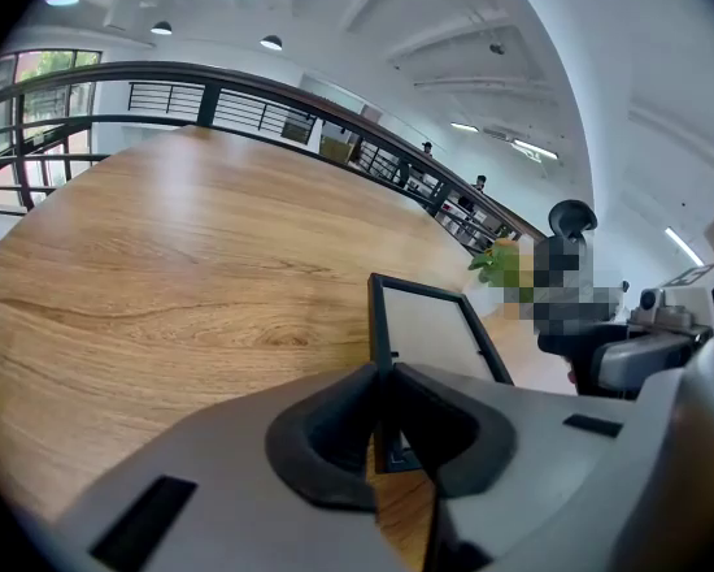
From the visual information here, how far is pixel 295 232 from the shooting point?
26.3 centimetres

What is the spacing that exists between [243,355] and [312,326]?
61mm

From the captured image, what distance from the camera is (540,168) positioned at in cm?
295.2

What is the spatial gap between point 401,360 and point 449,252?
473 millimetres

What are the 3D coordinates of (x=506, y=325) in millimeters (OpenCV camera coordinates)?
(309, 89, 337)

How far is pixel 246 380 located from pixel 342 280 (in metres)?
0.145

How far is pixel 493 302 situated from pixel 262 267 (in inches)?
12.92

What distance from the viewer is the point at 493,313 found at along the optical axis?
34.6cm

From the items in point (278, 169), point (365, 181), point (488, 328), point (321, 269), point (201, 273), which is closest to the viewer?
point (201, 273)

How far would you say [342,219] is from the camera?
0.360m

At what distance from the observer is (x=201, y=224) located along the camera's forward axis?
194 mm

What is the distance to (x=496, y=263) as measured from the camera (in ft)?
0.841

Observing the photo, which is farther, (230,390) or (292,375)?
(292,375)

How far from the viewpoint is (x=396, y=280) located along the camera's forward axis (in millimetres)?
164

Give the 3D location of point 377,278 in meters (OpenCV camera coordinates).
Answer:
(0.017, -0.006, 0.160)

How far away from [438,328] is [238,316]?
15.9cm

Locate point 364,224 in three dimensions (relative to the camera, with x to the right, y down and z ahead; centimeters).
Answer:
(1.3, -12.6, 38.6)

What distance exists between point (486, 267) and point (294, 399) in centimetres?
30.5

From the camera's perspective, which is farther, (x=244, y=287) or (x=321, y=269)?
(x=321, y=269)

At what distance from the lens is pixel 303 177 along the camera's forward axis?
44.4cm

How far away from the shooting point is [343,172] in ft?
2.224

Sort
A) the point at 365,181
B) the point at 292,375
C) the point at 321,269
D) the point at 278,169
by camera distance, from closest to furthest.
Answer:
the point at 292,375, the point at 321,269, the point at 278,169, the point at 365,181

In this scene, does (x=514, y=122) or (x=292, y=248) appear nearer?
(x=292, y=248)
